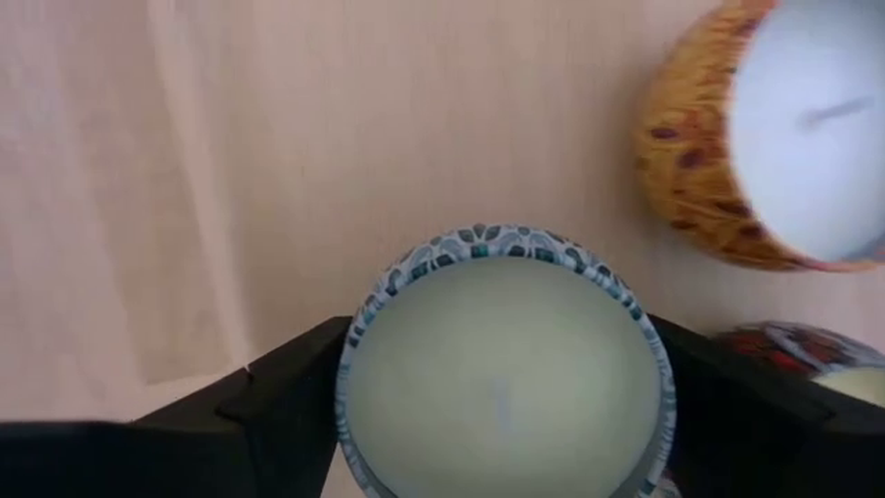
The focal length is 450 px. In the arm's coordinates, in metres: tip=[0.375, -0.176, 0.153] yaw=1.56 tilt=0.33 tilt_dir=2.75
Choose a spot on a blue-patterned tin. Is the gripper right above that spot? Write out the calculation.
Blue-patterned tin: pixel (505, 374)
Spot straight below the gripper: (487, 327)
Offset right in the image ~ -0.004 m
Offset up in the image ~ -0.001 m
Image right, in the arm's axes = (cos(yaw), sin(yaw)) = (cos(1.56), sin(1.56)) = (0.011, 1.000)
Image up, in the arm's axes = (-sin(yaw), cos(yaw)) = (-1.000, 0.011)
Move = offset right * image right + offset up * image up = -0.004 * (0.011, 1.000) + (-0.001) * (-1.000, 0.011) = (0.001, -0.004) m
Goal = tip + move = (0.375, -0.176) + (0.001, -0.004) = (0.376, -0.180) m
Distance to move = sqrt(0.001**2 + (-0.004)**2) = 0.004 m
Lined up (within 0.02 m)? 0.004 < 0.02, so yes
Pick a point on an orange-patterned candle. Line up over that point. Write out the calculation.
Orange-patterned candle: pixel (768, 132)
Spot straight below the gripper: (487, 327)
Offset right in the image ~ 0.050 m
Offset up in the image ~ 0.044 m
Image right, in the arm's axes = (cos(yaw), sin(yaw)) = (cos(1.56), sin(1.56)) = (0.011, 1.000)
Image up, in the arm's axes = (-sin(yaw), cos(yaw)) = (-1.000, 0.011)
Move = offset right * image right + offset up * image up = 0.050 * (0.011, 1.000) + 0.044 * (-1.000, 0.011) = (-0.043, 0.050) m
Goal = tip + move = (0.375, -0.176) + (-0.043, 0.050) = (0.332, -0.126) m
Distance to move = sqrt((-0.043)**2 + 0.050**2) = 0.066 m
Already lined up (within 0.02 m)? 0.066 >= 0.02, so no
